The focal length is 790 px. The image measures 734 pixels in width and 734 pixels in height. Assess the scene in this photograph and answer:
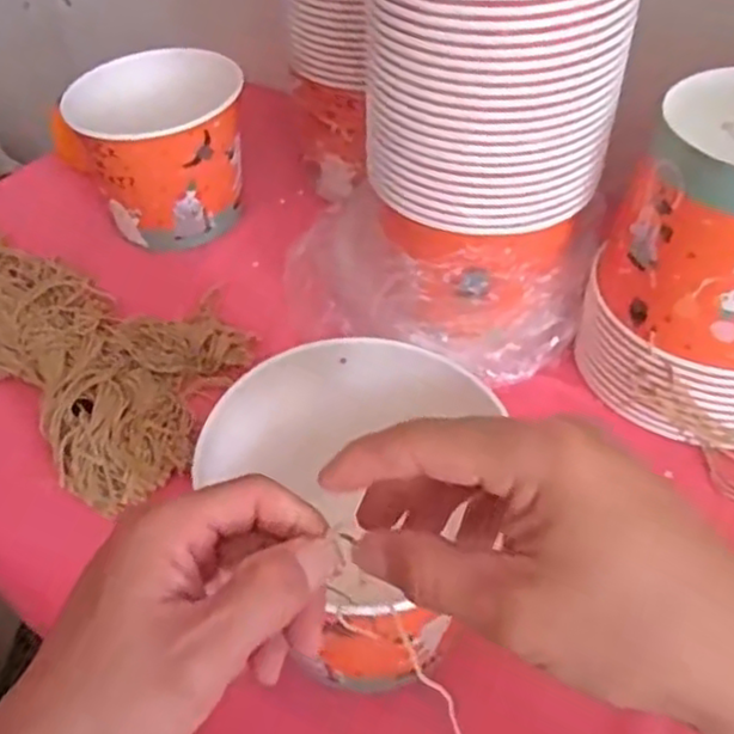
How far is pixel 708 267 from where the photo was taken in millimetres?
489

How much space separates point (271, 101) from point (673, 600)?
634 mm

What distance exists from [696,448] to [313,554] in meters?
0.366

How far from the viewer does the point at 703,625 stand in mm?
243

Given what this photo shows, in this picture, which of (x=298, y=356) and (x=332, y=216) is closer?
(x=298, y=356)

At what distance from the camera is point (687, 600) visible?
0.802 ft

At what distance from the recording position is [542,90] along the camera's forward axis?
50.7 centimetres

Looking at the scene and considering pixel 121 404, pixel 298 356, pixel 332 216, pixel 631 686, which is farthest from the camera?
pixel 332 216

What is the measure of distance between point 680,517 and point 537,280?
12.94 inches

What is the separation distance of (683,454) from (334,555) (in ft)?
1.137

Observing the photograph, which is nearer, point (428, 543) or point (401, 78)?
point (428, 543)

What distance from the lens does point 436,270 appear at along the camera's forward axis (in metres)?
0.545

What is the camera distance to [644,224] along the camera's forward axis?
20.28 inches

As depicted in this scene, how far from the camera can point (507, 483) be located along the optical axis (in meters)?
0.264

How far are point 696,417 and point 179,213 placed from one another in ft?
1.469

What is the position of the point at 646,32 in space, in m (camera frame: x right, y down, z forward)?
(0.232, -0.282, 0.674)

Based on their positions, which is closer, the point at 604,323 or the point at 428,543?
the point at 428,543

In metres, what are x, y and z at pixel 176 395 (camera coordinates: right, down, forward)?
(-0.147, 0.021, 0.598)

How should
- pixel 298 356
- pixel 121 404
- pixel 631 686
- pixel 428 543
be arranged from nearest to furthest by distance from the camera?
1. pixel 631 686
2. pixel 428 543
3. pixel 298 356
4. pixel 121 404

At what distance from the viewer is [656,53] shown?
679 mm

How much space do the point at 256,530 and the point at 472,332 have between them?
13.29 inches

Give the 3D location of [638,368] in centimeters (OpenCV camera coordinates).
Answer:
(17.8, 0.0, 54.8)

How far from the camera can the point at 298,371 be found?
45.5 centimetres
